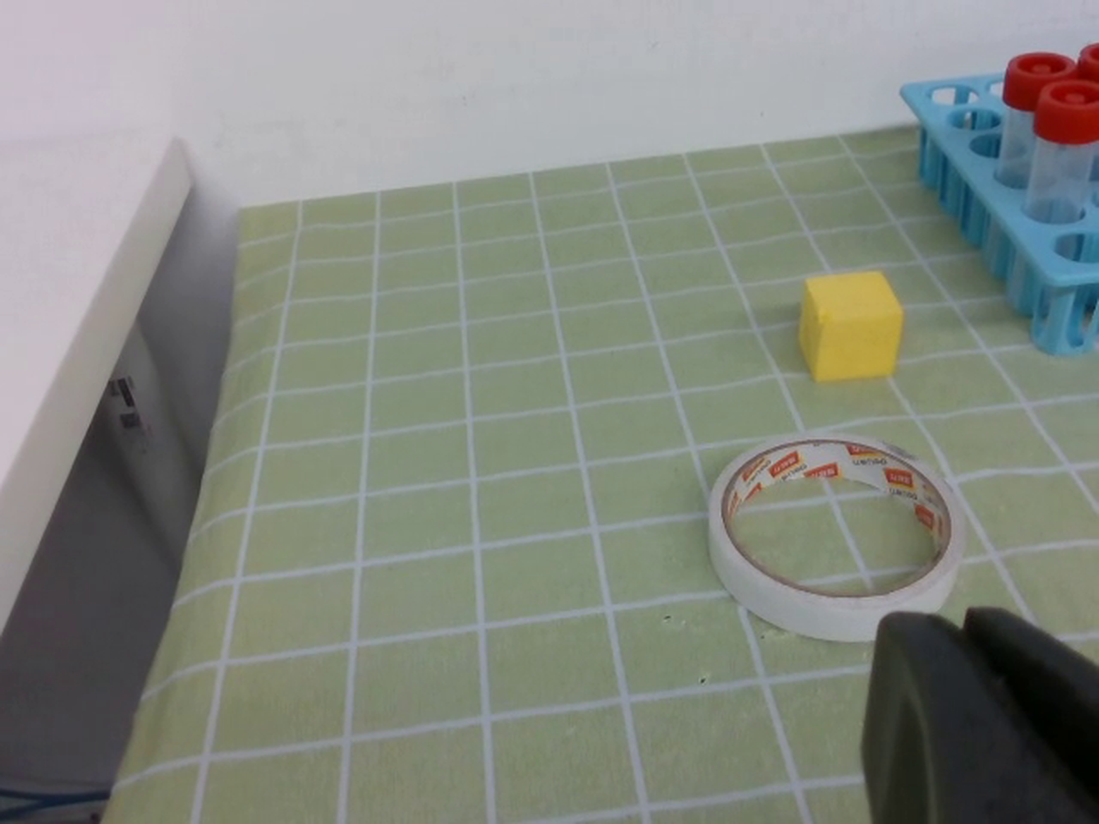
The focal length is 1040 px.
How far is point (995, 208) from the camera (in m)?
0.52
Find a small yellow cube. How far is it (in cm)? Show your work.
Position in the image: (852, 316)
Endpoints: (846, 273), (855, 377)
Size in pixels = √((855 - 846)² + (377 - 273)²) = 104 px
Real size ≈ 5.1 cm
Distance from the camera = focal length · real size / size in pixels = 1040 · 5.1 / 104 = 51.0 cm
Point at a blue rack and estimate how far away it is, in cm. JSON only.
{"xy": [1048, 265], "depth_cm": 47.7}
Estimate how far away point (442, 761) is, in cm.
36.8
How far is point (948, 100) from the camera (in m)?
0.65
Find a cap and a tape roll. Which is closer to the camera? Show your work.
Cap: at (1036, 69), depth ≈ 50.2 cm
Tape roll: at (814, 613), depth ≈ 38.6 cm
Compare the depths: 38.6 < 50.2
Closer: tape roll
